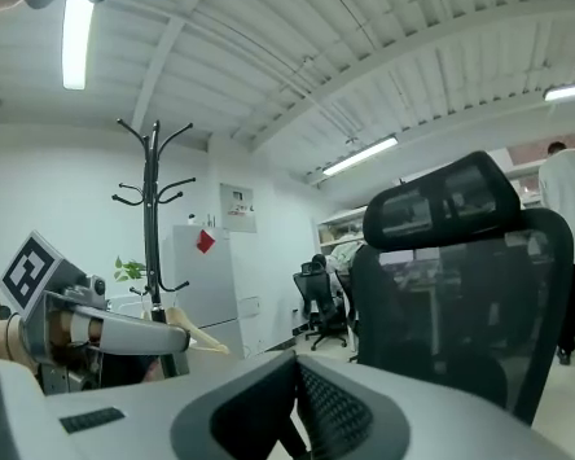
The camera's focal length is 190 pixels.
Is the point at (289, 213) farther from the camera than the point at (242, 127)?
yes
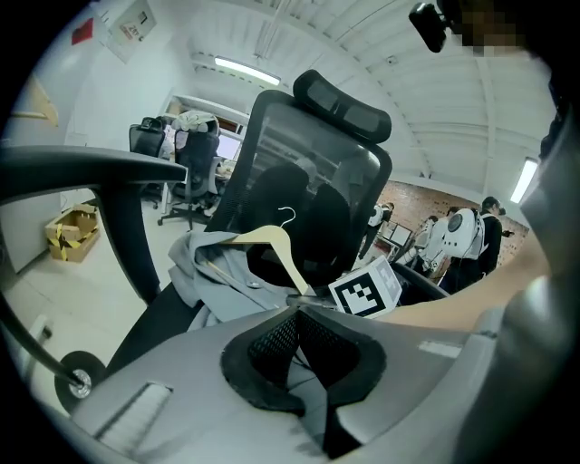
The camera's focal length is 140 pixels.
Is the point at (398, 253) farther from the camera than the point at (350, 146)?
yes
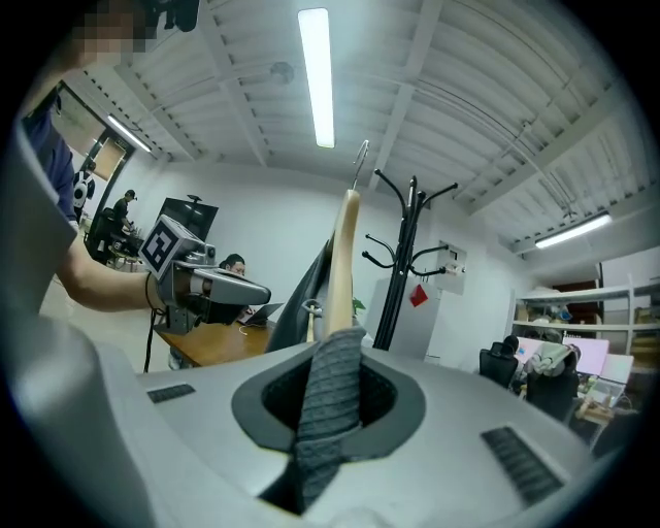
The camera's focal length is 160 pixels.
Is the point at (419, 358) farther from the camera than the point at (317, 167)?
no
